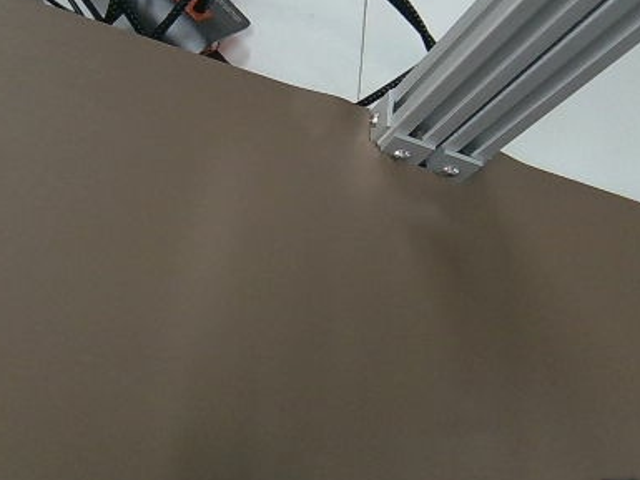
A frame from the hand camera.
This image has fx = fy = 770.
What distance separates pixel (138,283) from the camera in m?
Answer:
0.362 m
What's the camera depth reading for pixel (388,226) in m?
Answer:
0.438 m
Could you work out the distance between pixel (388,226) and pixel (138,283) in m?
Answer:
0.148 m
Which one's nearer, pixel (464,27) or pixel (607,127)?
Answer:
pixel (464,27)
how far is it pixel (278,146) to pixel (298,319)
Answer in m.
Answer:
0.099 m
Depth to pixel (278,146), please. Answer in m.
Answer:
0.427 m
Tell me the distance from the camera to pixel (298,319). Answer in m.
Answer:
0.391 m
